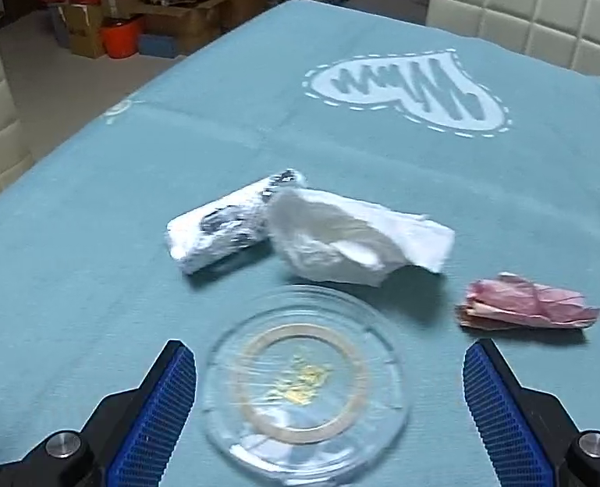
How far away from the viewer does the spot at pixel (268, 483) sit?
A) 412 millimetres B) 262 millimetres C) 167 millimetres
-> C)
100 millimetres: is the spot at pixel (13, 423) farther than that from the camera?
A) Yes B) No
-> A)
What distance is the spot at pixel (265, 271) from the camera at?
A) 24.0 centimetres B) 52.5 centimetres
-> A)
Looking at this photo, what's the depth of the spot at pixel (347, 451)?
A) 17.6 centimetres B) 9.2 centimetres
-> A)
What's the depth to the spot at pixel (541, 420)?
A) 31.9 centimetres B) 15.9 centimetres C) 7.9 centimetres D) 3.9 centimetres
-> C)
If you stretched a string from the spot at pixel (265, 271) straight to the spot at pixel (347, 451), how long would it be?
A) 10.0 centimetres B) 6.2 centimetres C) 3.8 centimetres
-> A)
